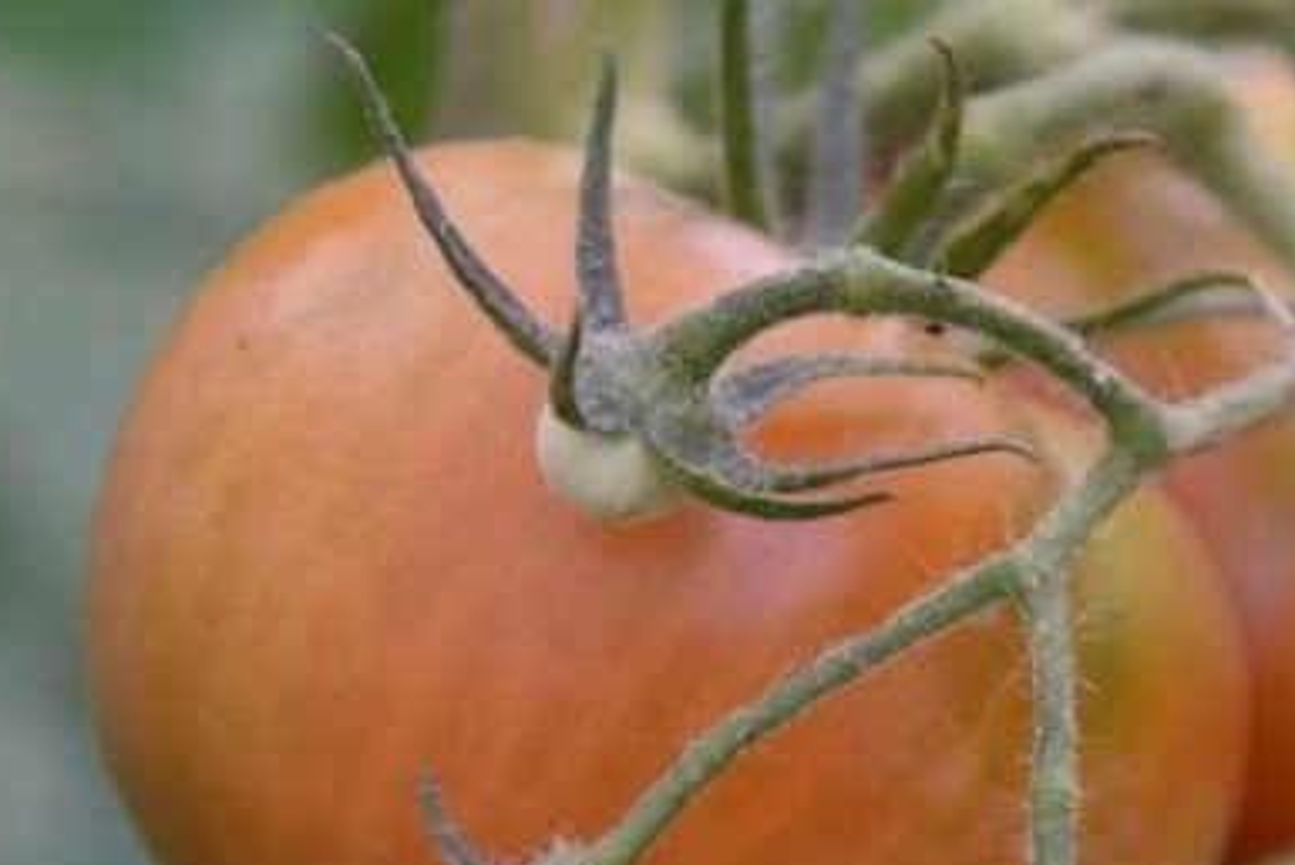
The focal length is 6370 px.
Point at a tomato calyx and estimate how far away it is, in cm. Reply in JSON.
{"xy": [660, 375], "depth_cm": 36.1}
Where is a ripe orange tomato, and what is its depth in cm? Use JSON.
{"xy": [593, 668], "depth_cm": 38.5}
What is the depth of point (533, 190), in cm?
39.8
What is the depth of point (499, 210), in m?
0.40
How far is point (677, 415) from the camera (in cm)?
36.3
